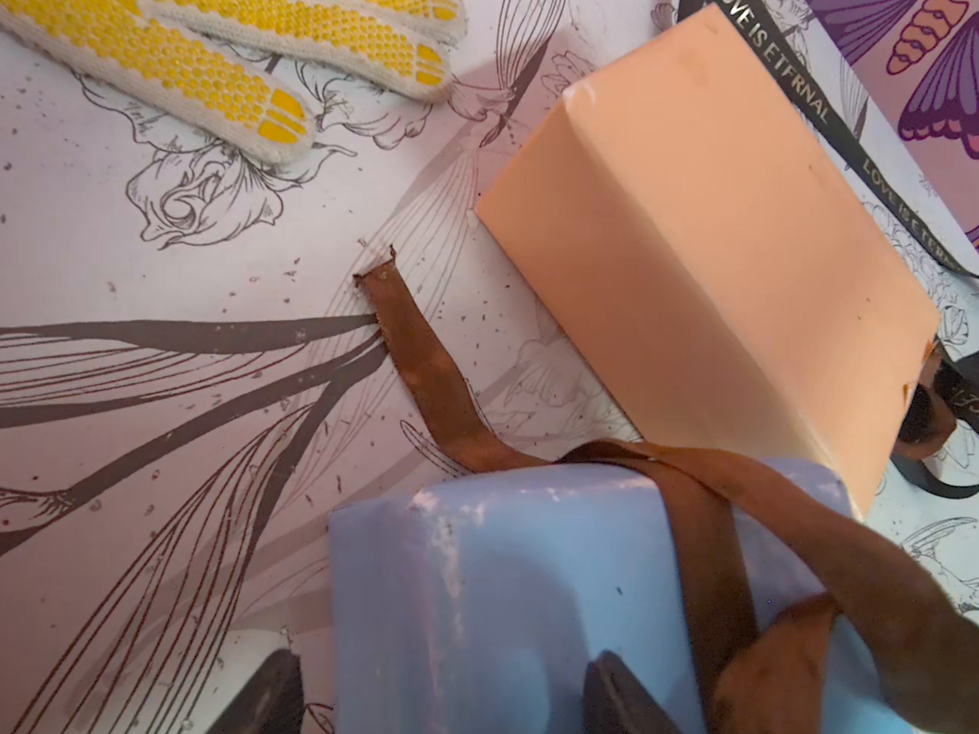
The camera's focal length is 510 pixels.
If this photo were mirrored side-to-side, on which side of centre would the bare peach box at (x=678, y=219) be: left or right?
A: left B: right
A
Sliding the bare peach box at (x=678, y=219) straight sideways out of the frame, which way is the longer trip, right or left?
A: left B: right
A
